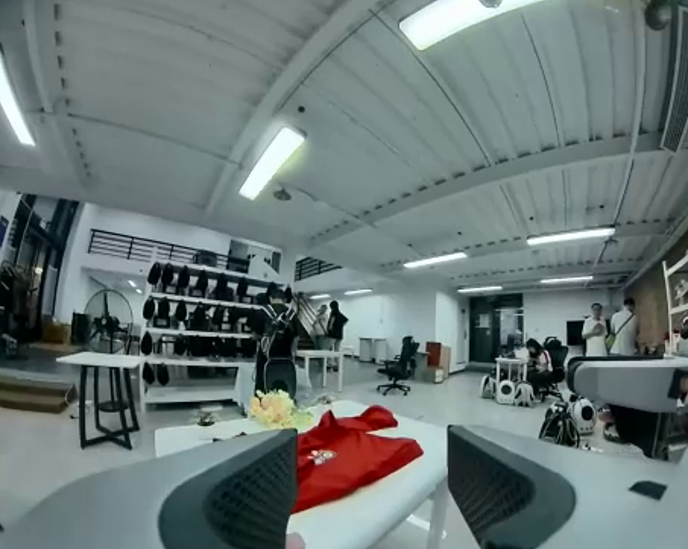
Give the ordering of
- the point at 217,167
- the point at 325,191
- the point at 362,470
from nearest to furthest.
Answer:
the point at 362,470, the point at 217,167, the point at 325,191

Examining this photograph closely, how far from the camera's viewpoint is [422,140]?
1.953m

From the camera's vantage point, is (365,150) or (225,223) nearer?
(365,150)

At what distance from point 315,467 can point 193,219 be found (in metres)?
3.874

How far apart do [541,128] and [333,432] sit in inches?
102.00

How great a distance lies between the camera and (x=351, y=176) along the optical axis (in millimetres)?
2620

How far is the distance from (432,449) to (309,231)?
3.938m

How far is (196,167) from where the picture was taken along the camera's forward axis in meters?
2.451

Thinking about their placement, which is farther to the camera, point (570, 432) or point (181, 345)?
point (181, 345)

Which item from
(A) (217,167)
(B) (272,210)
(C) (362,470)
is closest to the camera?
(C) (362,470)

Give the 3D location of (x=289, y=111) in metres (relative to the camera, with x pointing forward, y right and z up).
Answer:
(1.800, -0.489, 1.382)

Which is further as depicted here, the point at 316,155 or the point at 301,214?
the point at 301,214

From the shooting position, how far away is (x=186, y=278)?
2724mm

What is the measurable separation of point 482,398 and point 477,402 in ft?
1.114

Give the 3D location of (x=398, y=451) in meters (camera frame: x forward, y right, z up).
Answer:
(0.436, 0.120, -0.422)

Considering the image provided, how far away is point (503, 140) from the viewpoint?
1.689 metres

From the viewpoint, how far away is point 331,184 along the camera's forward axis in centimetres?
279.0

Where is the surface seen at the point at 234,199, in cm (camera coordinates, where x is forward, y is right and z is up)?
(315.3, -153.3, 107.4)

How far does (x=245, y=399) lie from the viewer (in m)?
2.321

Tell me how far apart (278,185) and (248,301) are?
5.407 feet

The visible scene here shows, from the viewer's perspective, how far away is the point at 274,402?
733 mm

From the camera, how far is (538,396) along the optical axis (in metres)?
2.615

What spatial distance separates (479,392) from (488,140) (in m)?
4.239
